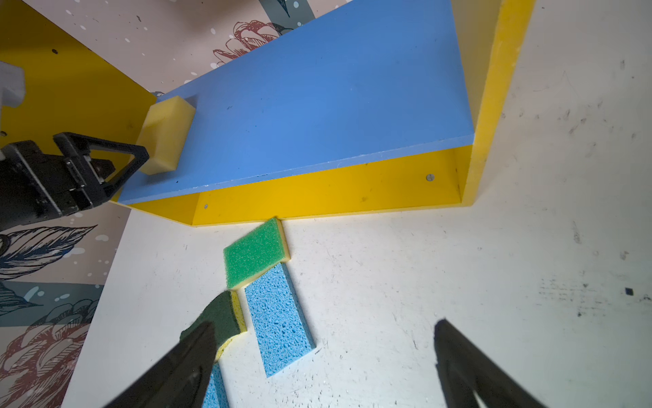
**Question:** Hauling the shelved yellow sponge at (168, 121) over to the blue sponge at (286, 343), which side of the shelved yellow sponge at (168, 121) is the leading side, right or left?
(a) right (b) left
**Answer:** a

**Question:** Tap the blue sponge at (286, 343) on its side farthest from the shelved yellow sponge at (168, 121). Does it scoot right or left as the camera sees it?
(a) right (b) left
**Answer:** b

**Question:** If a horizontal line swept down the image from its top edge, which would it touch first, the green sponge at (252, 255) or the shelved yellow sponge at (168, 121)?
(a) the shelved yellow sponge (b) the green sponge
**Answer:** a

